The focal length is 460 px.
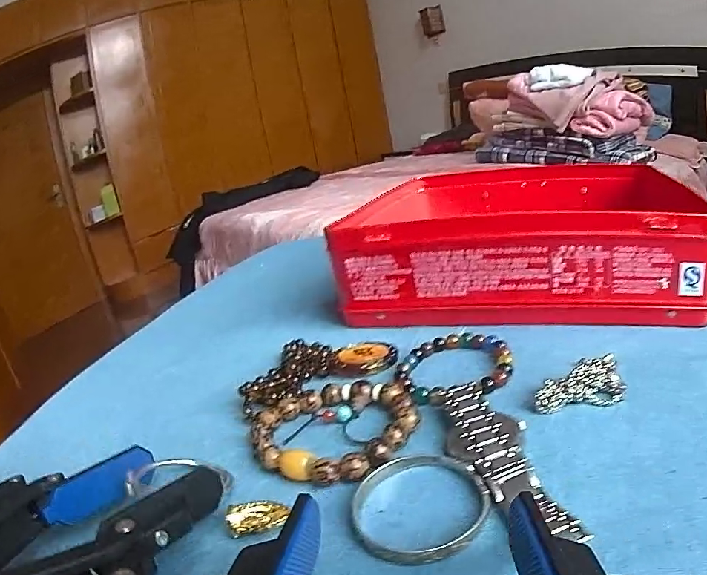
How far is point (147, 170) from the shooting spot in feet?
9.628

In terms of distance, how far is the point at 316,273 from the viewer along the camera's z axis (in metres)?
0.459

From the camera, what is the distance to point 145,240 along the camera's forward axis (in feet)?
9.898

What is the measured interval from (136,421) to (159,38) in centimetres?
343.4

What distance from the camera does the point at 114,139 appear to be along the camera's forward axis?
108.80 inches

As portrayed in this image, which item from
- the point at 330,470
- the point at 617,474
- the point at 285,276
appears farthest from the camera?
the point at 285,276

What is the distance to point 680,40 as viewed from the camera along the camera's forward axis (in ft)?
5.476

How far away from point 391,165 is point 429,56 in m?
1.686

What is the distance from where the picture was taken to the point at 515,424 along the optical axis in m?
0.165

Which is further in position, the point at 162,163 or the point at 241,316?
the point at 162,163

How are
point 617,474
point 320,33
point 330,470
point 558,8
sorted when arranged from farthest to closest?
point 320,33 > point 558,8 > point 330,470 > point 617,474

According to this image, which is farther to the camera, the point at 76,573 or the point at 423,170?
the point at 423,170

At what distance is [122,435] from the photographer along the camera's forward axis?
24.5 centimetres

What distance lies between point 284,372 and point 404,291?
88mm

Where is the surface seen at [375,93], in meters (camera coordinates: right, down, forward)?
(0.146, -1.742, 3.804)

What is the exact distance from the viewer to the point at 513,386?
0.663 feet

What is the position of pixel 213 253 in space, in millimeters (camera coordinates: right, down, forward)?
(-545, -148, 1727)

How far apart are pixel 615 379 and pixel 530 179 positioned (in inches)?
11.83

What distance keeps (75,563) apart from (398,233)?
229mm

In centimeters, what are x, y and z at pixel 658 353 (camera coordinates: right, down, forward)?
(15.7, 2.8, 19.6)

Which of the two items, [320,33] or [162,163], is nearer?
[162,163]

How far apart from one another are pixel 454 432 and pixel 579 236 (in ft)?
0.427

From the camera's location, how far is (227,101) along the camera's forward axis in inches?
124.04
